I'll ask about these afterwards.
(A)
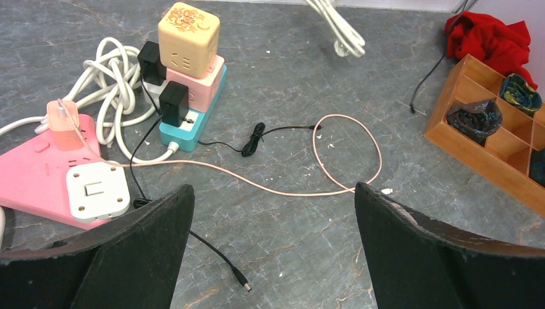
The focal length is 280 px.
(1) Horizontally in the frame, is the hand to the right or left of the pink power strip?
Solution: Right
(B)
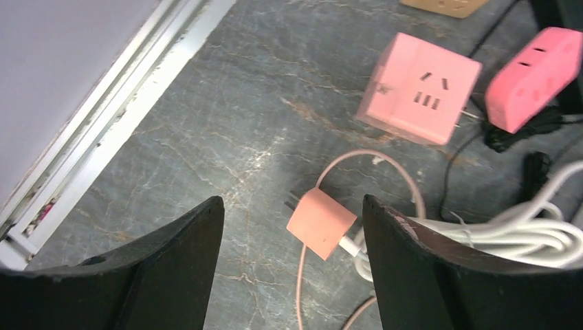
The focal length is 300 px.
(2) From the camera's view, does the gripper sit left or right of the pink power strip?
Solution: Left
